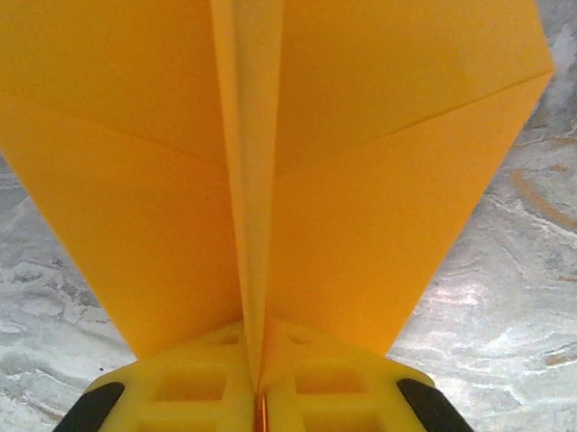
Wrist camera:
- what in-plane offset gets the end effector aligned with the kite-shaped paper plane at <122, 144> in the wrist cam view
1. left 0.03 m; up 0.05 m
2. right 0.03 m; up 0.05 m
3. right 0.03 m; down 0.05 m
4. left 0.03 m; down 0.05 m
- 1. left 0.03 m; up 0.05 m
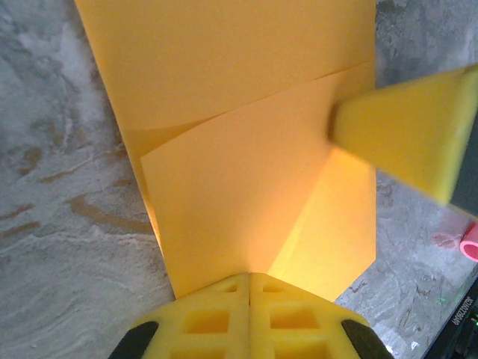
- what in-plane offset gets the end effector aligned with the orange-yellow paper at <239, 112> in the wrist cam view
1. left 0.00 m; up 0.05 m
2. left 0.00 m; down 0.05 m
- 1. left 0.00 m; up 0.05 m
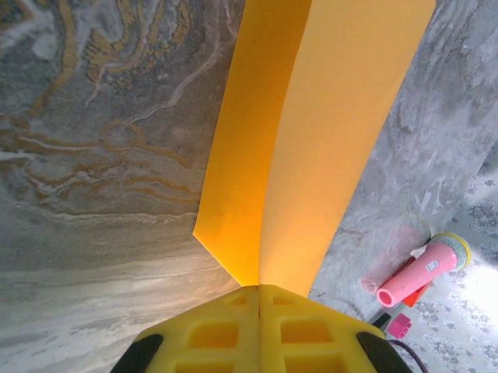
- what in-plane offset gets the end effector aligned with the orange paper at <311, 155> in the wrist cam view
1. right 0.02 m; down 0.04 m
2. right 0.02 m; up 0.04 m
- 2. right 0.02 m; up 0.04 m
